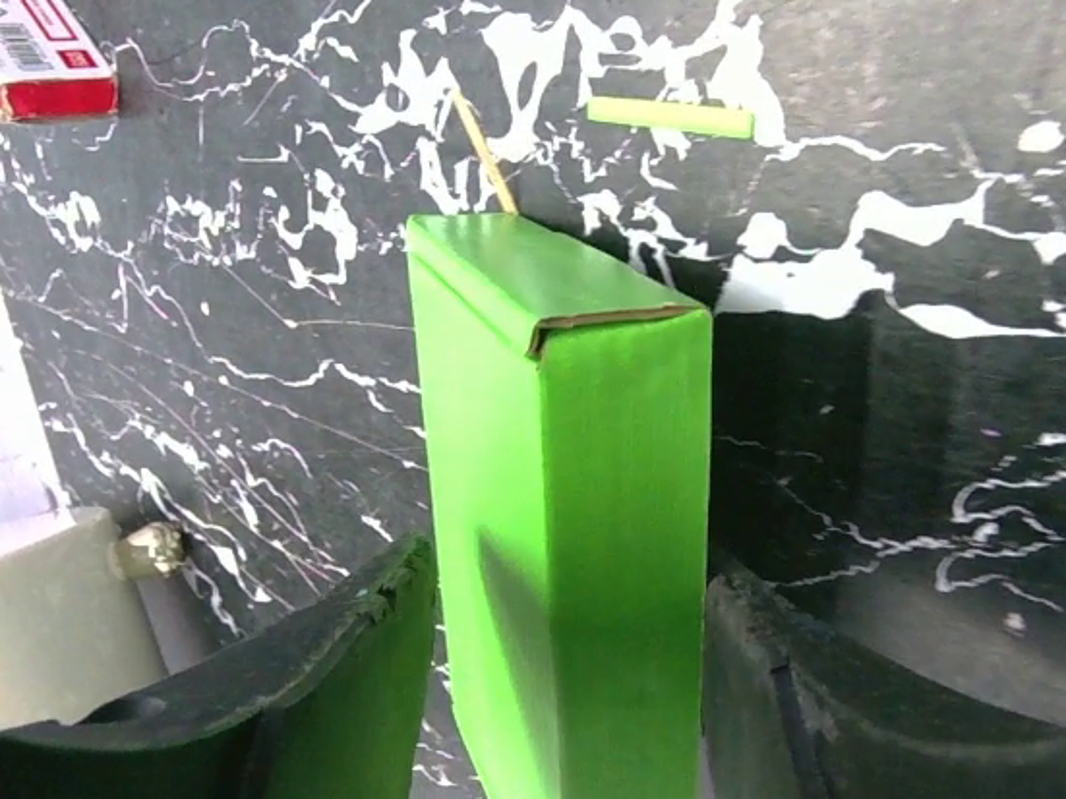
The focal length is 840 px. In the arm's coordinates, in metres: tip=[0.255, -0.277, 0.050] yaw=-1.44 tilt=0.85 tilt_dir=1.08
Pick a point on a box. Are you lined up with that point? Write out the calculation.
Box: pixel (600, 442)
Going straight down, the gripper lands at: (559, 548)
Error right in the picture ≈ 0.024 m
Error up in the picture ≈ 0.033 m
Picture right, in the arm's axes = (cos(yaw), sin(yaw)) = (cos(-1.44), sin(-1.44)) = (0.130, -0.991)
Picture up, in the arm's axes = (-sin(yaw), cos(yaw)) = (0.991, 0.130)
Move = error right × picture right + error up × picture up = 0.024 × (0.130, -0.991) + 0.033 × (0.991, 0.130) = (0.036, -0.019) m
Goal = tip + move = (0.255, -0.277) + (0.036, -0.019) = (0.291, -0.296) m
Length of the move = √(0.036² + (-0.019)²) = 0.041 m
Lined up (within 0.02 m)? 0.041 ≥ 0.02, so no
